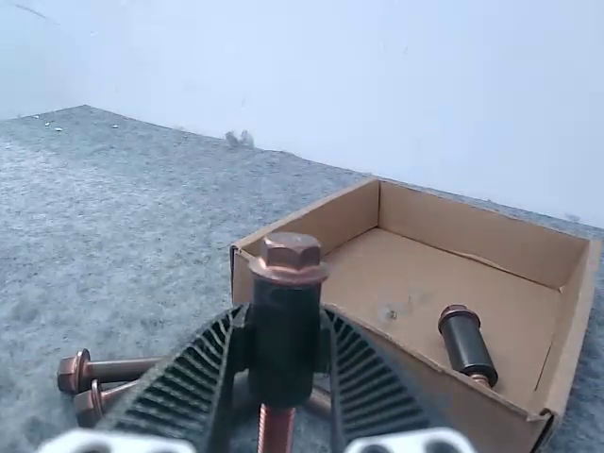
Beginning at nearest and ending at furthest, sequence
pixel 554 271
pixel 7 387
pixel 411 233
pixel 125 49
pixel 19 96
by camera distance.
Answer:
pixel 7 387
pixel 554 271
pixel 411 233
pixel 125 49
pixel 19 96

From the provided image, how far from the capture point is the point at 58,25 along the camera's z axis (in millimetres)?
671

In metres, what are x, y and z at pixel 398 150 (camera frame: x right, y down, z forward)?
(0.097, -0.086, 0.477)

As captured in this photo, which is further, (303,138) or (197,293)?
(303,138)

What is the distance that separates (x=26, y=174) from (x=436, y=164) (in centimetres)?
41.5

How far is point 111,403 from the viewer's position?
0.557ft

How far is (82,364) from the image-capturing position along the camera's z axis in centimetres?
17.9

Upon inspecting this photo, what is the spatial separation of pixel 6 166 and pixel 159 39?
0.875 ft

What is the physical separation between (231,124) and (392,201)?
0.32 metres

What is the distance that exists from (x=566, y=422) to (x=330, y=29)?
0.42 metres

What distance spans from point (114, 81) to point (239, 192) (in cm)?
38.9

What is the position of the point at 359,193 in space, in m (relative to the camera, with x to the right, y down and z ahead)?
(0.036, -0.025, 0.320)

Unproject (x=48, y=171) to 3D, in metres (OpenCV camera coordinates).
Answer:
(-0.264, -0.056, 0.428)

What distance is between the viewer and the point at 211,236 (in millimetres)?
322

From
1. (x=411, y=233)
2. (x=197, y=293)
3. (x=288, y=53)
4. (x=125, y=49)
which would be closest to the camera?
(x=197, y=293)

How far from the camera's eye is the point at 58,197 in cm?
36.8

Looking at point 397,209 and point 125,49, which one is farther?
point 125,49

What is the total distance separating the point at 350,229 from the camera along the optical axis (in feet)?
1.06

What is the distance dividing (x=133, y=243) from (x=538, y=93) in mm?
369

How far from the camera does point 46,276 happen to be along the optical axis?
10.13 inches

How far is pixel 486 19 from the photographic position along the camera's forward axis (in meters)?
0.39

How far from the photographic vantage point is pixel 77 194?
376mm

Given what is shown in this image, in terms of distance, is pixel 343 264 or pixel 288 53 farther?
pixel 288 53
